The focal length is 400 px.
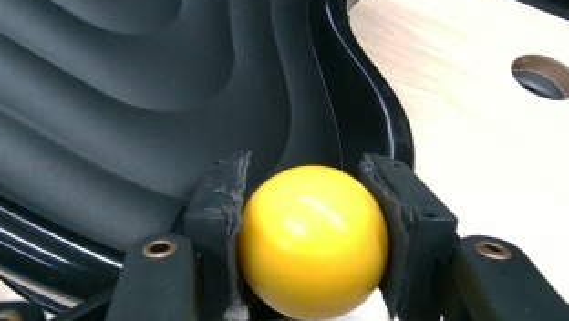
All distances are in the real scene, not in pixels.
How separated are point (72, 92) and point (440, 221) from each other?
0.391 feet

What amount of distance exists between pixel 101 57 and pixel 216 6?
0.176ft

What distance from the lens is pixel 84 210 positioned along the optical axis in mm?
116

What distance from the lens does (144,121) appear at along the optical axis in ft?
0.453

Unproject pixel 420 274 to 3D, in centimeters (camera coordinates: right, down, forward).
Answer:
(2.6, 2.2, 7.8)

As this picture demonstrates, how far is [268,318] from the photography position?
0.294 feet

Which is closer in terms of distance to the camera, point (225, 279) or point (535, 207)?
point (225, 279)

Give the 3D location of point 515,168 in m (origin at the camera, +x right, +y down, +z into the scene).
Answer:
(0.150, 0.005, 0.262)

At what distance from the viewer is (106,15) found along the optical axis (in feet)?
0.476

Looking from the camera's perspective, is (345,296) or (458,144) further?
(458,144)

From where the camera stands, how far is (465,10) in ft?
1.174

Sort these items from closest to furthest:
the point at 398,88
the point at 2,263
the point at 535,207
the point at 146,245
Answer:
the point at 146,245 → the point at 2,263 → the point at 535,207 → the point at 398,88

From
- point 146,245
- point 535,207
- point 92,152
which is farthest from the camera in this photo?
point 535,207

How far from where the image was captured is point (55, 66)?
0.131 m

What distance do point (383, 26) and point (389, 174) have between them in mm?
277

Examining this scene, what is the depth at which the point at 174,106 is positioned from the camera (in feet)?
0.476

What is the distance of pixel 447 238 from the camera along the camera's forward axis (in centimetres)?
7.6

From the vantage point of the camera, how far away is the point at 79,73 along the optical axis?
13.4cm

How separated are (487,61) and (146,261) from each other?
329 millimetres

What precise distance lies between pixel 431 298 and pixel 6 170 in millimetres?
117

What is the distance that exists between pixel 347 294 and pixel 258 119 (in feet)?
0.304

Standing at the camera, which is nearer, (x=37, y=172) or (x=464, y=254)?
(x=464, y=254)

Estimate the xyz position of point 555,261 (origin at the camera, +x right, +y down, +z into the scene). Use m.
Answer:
(0.152, 0.057, 0.227)
